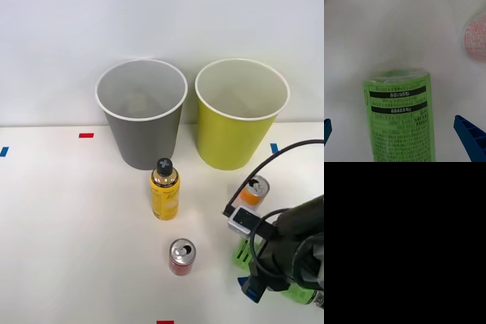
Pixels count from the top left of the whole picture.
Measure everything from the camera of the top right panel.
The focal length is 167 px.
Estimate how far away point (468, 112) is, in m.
0.206
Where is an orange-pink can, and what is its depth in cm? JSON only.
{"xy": [483, 41], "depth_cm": 14.9}
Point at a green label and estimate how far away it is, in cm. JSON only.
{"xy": [402, 132], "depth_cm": 13.4}
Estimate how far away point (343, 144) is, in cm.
19.9
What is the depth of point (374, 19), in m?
0.180
